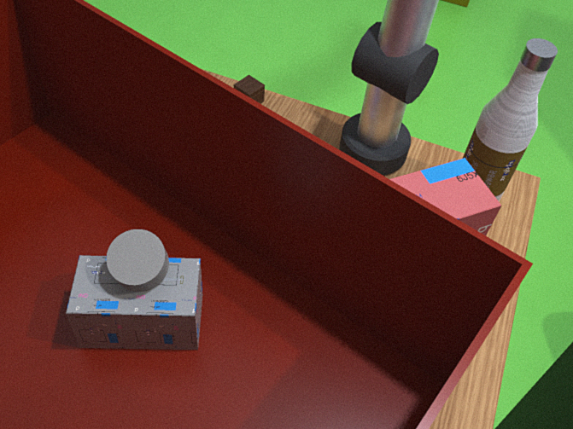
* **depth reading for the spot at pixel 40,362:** 62.2cm.
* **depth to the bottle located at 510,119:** 65.7cm.
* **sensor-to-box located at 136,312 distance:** 58.3cm.
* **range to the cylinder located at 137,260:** 58.0cm.
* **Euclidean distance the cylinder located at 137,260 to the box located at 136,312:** 4.8cm.
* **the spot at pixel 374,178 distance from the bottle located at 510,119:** 23.0cm.
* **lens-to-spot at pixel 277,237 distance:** 66.2cm.
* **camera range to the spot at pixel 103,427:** 58.8cm.
